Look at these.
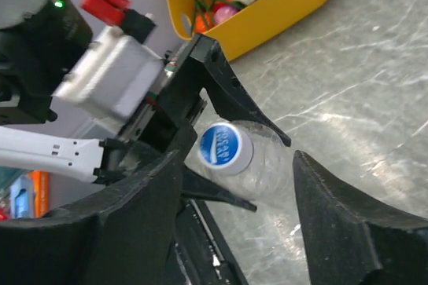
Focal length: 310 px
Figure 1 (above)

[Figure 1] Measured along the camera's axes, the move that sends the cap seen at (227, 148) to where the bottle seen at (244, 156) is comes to 10 millimetres to the right, 5 millimetres down and 1 millimetre forward.
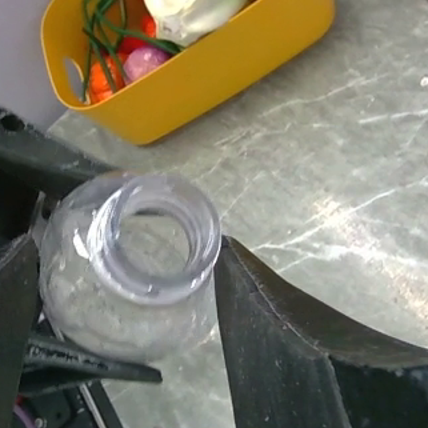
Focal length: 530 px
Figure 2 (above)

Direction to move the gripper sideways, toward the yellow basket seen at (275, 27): right.
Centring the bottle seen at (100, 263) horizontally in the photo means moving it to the right.
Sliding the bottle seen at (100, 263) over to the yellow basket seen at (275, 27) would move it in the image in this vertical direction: up.
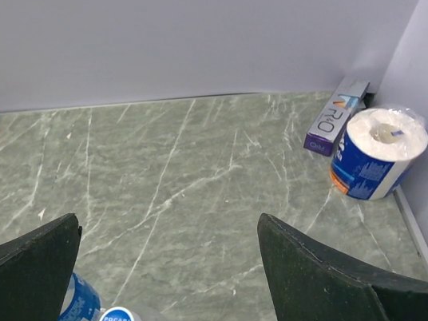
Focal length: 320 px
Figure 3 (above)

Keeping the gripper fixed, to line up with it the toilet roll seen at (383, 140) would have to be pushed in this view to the left.
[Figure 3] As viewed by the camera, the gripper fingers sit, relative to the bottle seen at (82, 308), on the right.
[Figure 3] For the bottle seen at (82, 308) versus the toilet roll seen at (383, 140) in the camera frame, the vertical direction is down.
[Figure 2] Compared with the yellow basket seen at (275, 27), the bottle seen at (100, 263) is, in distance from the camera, closer.
